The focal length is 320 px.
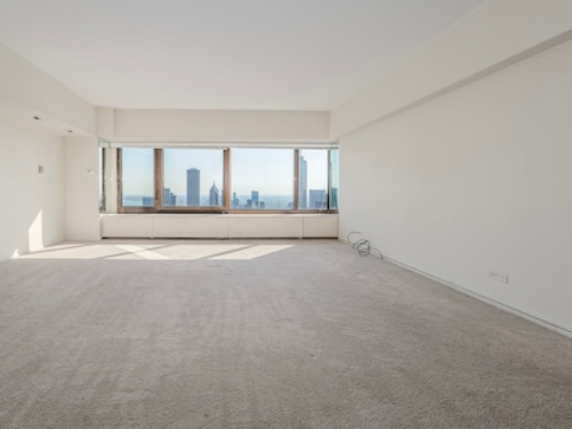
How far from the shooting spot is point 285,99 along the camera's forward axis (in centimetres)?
621

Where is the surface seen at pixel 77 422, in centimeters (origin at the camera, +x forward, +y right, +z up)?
(148, -104, -102)

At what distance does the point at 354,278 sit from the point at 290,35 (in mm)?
3173

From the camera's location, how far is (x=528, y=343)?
2.92 meters

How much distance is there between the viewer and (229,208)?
26.2 ft

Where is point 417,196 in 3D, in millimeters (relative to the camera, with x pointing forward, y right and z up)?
(4993, 1772, 299)

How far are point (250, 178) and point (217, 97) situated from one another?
8.63ft

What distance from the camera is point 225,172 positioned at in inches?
309

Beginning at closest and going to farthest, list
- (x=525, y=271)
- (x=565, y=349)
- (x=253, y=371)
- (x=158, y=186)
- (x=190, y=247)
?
(x=253, y=371)
(x=565, y=349)
(x=525, y=271)
(x=190, y=247)
(x=158, y=186)

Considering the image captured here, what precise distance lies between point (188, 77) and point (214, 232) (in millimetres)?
3773

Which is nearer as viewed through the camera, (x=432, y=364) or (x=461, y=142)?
(x=432, y=364)

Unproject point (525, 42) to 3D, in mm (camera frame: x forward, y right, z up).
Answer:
(3022, 1954, 1482)

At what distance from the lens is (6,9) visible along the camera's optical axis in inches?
98.0

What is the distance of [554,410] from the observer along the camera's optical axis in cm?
209

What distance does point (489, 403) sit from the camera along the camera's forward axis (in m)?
2.07

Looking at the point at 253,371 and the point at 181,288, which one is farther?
the point at 181,288

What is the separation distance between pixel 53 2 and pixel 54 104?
2578 millimetres

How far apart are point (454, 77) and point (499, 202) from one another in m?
1.41

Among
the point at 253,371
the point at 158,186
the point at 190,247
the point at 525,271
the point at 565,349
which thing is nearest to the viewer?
the point at 253,371

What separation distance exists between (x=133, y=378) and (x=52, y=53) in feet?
13.5

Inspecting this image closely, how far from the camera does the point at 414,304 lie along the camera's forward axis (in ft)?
12.0

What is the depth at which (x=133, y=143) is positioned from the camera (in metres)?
7.00

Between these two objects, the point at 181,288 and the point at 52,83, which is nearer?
the point at 181,288
